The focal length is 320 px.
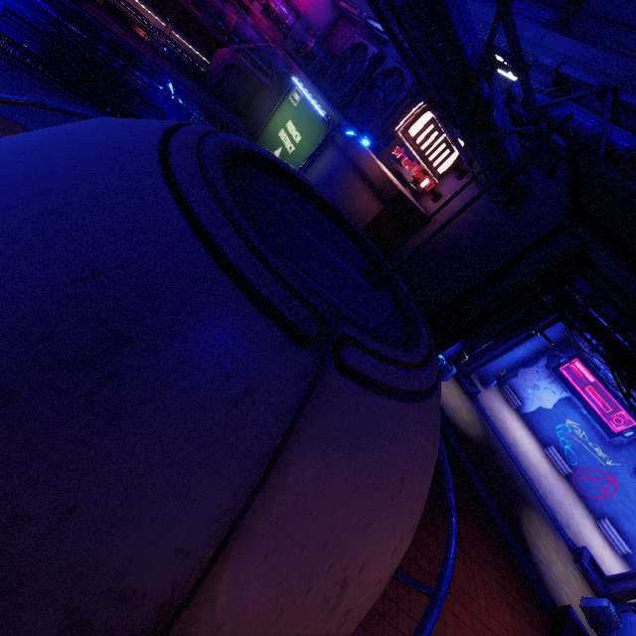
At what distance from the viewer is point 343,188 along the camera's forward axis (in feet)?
58.2

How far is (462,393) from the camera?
70.7 feet

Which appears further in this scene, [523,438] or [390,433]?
[523,438]

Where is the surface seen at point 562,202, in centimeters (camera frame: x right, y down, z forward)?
(1007, -476, 1308)

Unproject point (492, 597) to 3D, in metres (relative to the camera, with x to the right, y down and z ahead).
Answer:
(5.56, 8.92, 10.14)

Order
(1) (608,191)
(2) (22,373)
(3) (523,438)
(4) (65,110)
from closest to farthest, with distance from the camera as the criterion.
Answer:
(2) (22,373) → (4) (65,110) → (1) (608,191) → (3) (523,438)

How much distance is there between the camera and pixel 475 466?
611 inches

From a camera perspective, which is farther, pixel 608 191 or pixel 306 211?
pixel 608 191

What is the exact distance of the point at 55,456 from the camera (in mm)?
1693

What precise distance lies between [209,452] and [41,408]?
92 centimetres

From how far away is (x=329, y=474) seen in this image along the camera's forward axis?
2.24m

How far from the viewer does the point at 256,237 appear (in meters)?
2.54

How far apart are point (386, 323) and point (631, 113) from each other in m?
16.6

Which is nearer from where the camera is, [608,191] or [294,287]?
[294,287]

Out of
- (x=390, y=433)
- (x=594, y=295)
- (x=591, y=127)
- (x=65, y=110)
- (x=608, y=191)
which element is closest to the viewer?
(x=390, y=433)

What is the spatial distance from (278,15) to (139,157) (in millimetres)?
27997

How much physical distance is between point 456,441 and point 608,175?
12.2 meters

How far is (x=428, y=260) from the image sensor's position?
16.6 metres

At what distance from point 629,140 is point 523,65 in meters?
5.43

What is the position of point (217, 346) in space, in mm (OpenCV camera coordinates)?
(-637, 179, 2010)

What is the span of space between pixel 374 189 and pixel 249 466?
16.2 m

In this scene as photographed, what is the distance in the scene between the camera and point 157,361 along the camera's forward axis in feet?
6.15

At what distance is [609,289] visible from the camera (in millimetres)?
13812
